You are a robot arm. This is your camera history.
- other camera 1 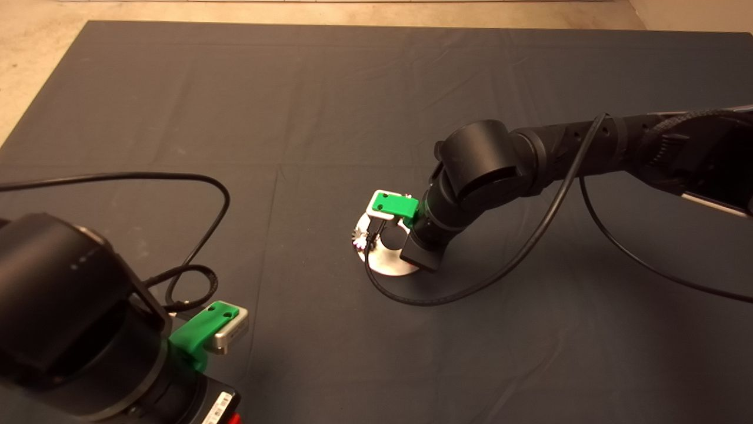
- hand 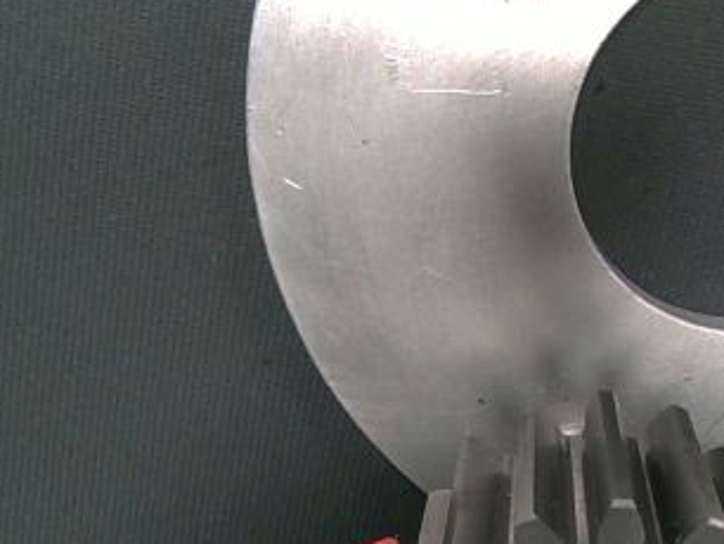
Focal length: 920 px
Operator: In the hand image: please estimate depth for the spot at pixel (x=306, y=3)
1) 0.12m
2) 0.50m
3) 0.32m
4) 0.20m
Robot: 1) 0.12m
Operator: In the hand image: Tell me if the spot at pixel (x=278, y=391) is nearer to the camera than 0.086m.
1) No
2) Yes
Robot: 1) No
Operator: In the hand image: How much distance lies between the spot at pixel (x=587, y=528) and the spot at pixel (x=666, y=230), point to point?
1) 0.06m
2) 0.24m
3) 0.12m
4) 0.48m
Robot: 1) 0.06m
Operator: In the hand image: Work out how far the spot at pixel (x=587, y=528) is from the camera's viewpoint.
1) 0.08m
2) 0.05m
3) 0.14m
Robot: 1) 0.08m
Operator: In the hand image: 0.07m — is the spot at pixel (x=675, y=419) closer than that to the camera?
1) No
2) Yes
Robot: 1) No
